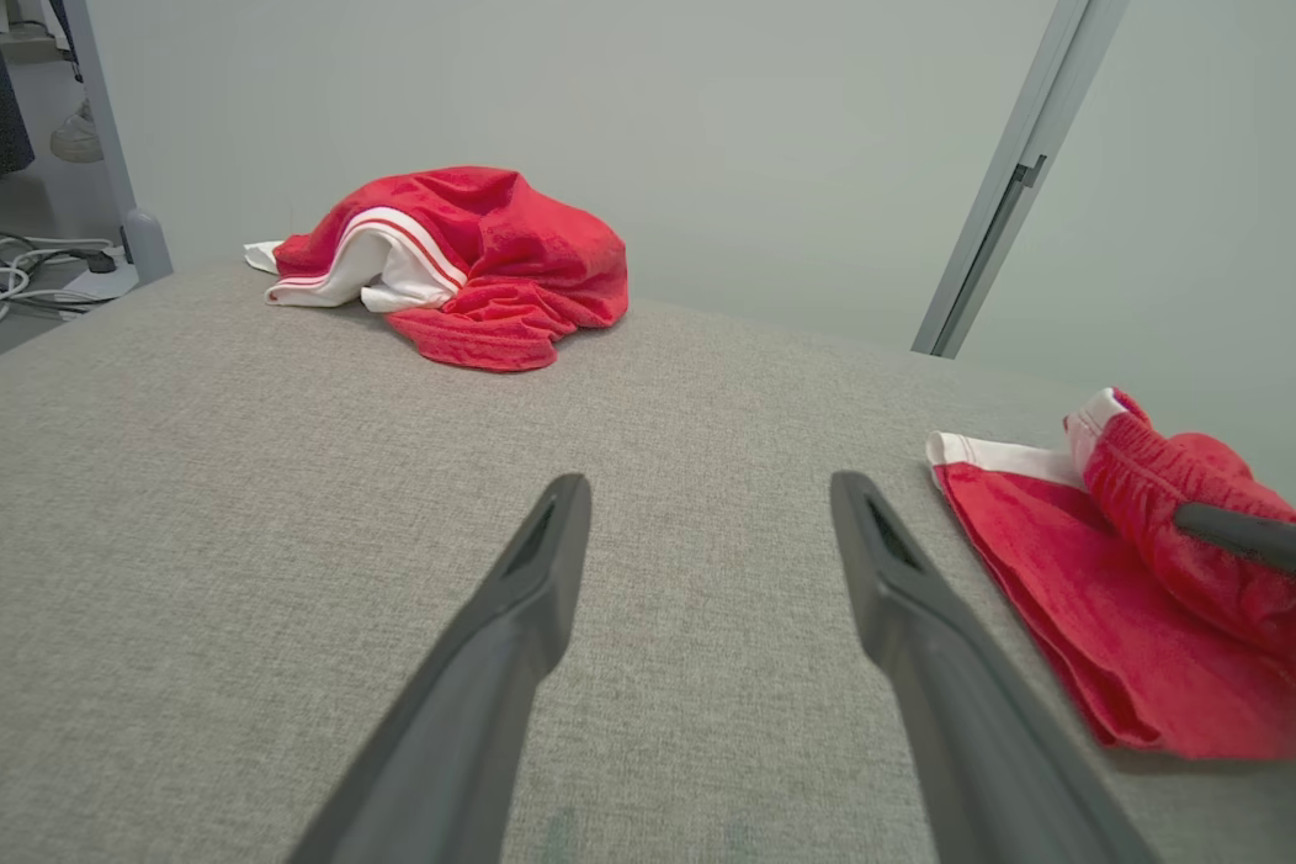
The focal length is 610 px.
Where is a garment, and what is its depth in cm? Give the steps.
Location: (463, 255)
Edges: (290, 239), (626, 289)
Apparent span = sqrt((626 - 290)**2 + (289 - 239)**2) = 340 px
Physical span ~ 20.2 cm
Distance from the camera = focal length * physical span / apparent span = 610 * 20.2 / 340 = 36.2 cm
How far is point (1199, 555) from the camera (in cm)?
22.6
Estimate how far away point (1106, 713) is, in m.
0.204
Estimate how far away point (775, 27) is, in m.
0.588
